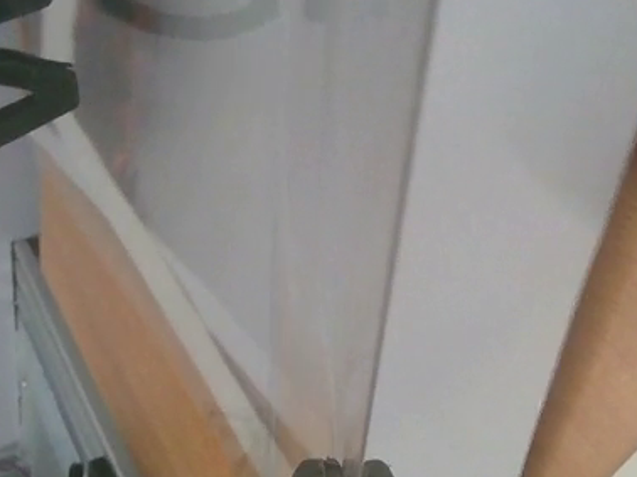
Give the depth of pixel (x=312, y=226) relative to the camera. Report lengths in centimetres. Just the number.
19.5
Pixel (x=245, y=69) and pixel (x=85, y=408): which of them is farther from the lens?
pixel (x=85, y=408)
Would you say pixel (x=420, y=152) lies more than 30 cm from where the camera is? Write 1 for yes and 0 for no.
0
Could you work out the distance between pixel (x=341, y=284) and pixel (x=85, y=408), in centimetres? Just the number.
33.7
What distance separates pixel (x=430, y=199) from the camera, in centimetres? Just the number.
14.9
How far back from the lens is pixel (x=341, y=284), in centimetres? Just the number.
18.7
